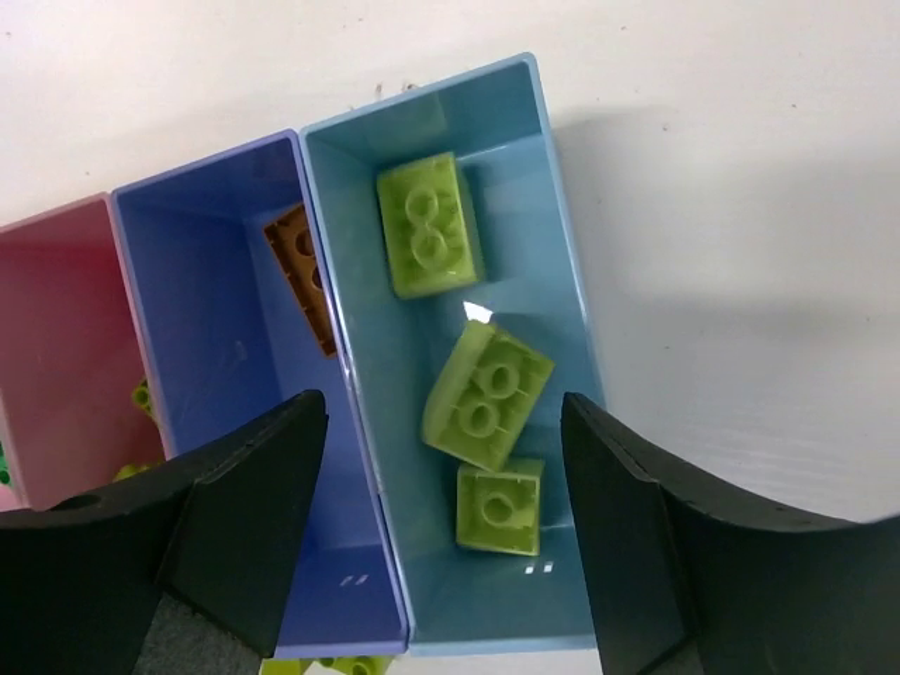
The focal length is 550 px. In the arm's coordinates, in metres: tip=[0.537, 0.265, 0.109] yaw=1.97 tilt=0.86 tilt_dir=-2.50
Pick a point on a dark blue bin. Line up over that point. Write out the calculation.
Dark blue bin: at (229, 345)
Spot straight below the gripper: (485, 381)
Gap right in the image ≈ -0.107 m
Gap up in the image ≈ 0.011 m
Image right, in the arm's axes = (cos(yaw), sin(yaw)) = (cos(1.97), sin(1.97)) = (-0.389, 0.921)
Image up, in the arm's axes = (-sin(yaw), cos(yaw)) = (-0.921, -0.389)
Move = gap right * image right + gap up * image up = -0.107 * (-0.389, 0.921) + 0.011 * (-0.921, -0.389) = (0.031, -0.103) m
Target = tip + move = (0.537, 0.265) + (0.031, -0.103) = (0.568, 0.162) m
Distance to move = sqrt(0.031^2 + (-0.103)^2) = 0.108 m
Already lined up (within 0.02 m)? 0.108 >= 0.02, so no
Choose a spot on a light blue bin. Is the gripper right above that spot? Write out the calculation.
Light blue bin: at (473, 603)
Spot straight below the gripper: (485, 381)
Gap right in the image ≈ 0.001 m
Gap up in the image ≈ -0.073 m
Image right, in the arm's axes = (cos(yaw), sin(yaw)) = (cos(1.97), sin(1.97)) = (-0.389, 0.921)
Image up, in the arm's axes = (-sin(yaw), cos(yaw)) = (-0.921, -0.389)
Move = gap right * image right + gap up * image up = 0.001 * (-0.389, 0.921) + (-0.073) * (-0.921, -0.389) = (0.067, 0.029) m
Target = tip + move = (0.537, 0.265) + (0.067, 0.029) = (0.604, 0.294) m
Distance to move = sqrt(0.067^2 + 0.029^2) = 0.073 m
Lined up (within 0.02 m)? 0.073 >= 0.02, so no
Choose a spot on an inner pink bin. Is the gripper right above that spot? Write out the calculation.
Inner pink bin: at (73, 428)
Spot straight below the gripper: (485, 381)
Gap right in the image ≈ -0.176 m
Gap up in the image ≈ -0.026 m
Image right, in the arm's axes = (cos(yaw), sin(yaw)) = (cos(1.97), sin(1.97)) = (-0.389, 0.921)
Image up, in the arm's axes = (-sin(yaw), cos(yaw)) = (-0.921, -0.389)
Move = gap right * image right + gap up * image up = -0.176 * (-0.389, 0.921) + (-0.026) * (-0.921, -0.389) = (0.092, -0.152) m
Target = tip + move = (0.537, 0.265) + (0.092, -0.152) = (0.629, 0.113) m
Distance to move = sqrt(0.092^2 + (-0.152)^2) = 0.178 m
Lined up (within 0.02 m)? 0.178 >= 0.02, so no
